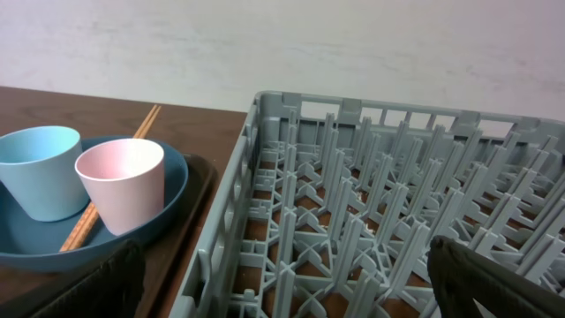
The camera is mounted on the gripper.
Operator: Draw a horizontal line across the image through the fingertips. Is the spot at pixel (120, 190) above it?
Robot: yes
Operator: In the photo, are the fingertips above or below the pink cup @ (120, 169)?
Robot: below
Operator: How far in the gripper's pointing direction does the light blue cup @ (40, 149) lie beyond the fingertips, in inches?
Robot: 8.4 inches
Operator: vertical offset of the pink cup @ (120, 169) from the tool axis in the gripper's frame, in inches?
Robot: down: 2.6 inches
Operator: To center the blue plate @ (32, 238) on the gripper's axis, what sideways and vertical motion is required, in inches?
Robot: left: 9.8 inches, down: 4.8 inches
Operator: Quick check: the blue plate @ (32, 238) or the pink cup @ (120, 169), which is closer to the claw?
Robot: the pink cup
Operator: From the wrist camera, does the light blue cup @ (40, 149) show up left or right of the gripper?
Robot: left
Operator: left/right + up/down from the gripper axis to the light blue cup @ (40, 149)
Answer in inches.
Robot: left: 10.4 inches, down: 2.0 inches
